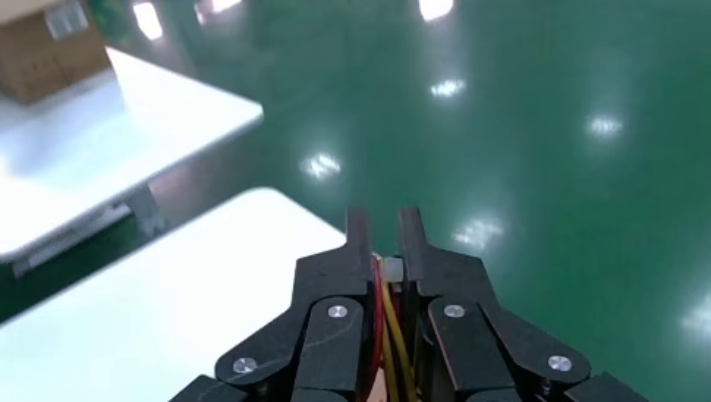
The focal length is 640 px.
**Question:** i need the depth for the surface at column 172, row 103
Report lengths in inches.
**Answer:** 57.9 in.

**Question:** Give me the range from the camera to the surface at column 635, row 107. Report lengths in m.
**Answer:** 2.276 m.

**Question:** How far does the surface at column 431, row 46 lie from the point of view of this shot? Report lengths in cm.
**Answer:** 308.5 cm.

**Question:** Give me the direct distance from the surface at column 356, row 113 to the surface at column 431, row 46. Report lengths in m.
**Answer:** 0.668 m.

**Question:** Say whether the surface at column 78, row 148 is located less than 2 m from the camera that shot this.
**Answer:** Yes.

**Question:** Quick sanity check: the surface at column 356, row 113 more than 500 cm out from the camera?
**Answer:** No.

